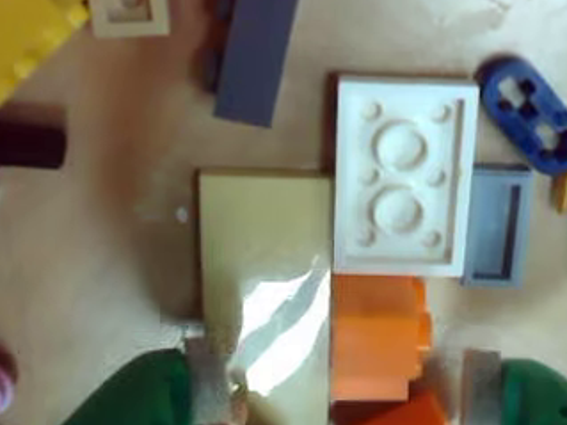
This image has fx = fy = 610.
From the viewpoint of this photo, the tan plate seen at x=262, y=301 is 14 centimeters away.
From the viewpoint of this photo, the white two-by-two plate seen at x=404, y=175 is 12 centimeters away.
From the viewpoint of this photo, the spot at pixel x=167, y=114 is 13 centimeters away.
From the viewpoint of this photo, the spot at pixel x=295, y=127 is 13 centimeters away.
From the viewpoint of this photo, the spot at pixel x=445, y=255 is 13 centimeters away.
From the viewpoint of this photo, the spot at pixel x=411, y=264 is 13 centimeters away.
